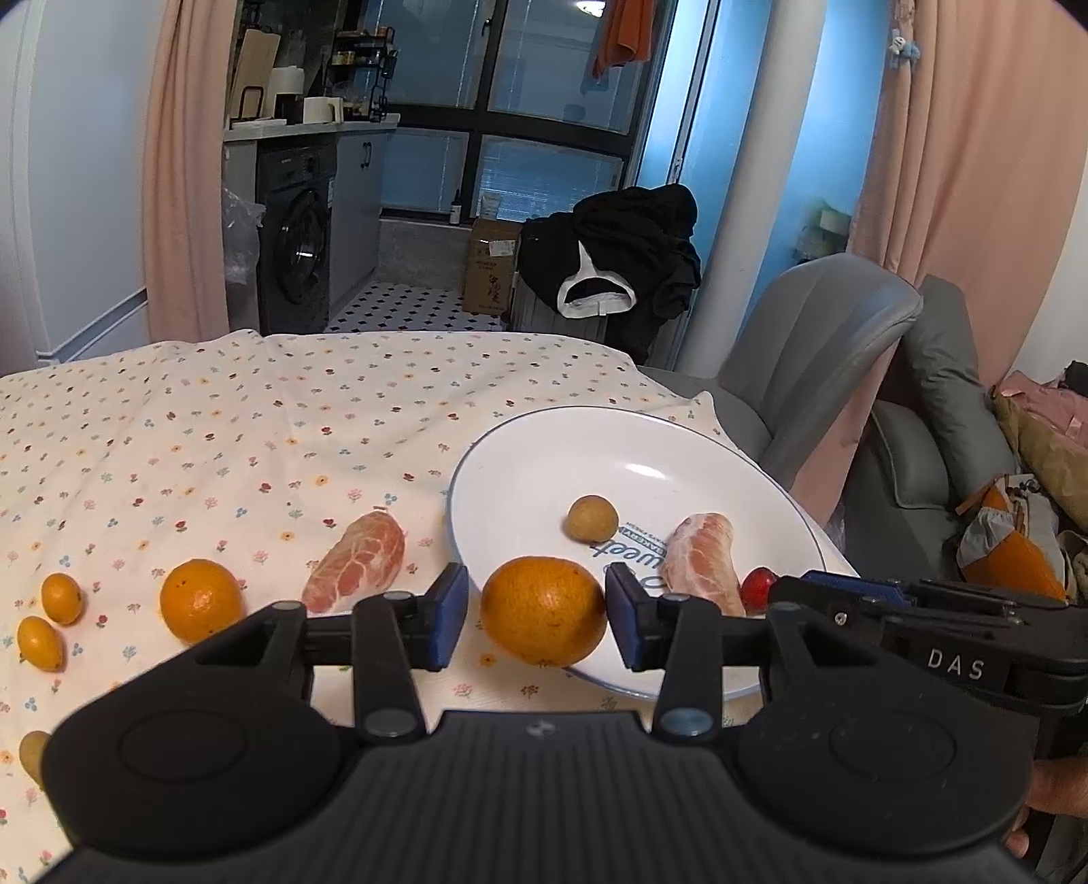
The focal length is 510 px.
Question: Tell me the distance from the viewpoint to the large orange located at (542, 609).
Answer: ~13.5cm.

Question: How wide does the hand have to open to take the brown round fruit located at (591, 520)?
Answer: ~2.8cm.

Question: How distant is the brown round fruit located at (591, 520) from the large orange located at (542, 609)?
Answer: ~13.8cm.

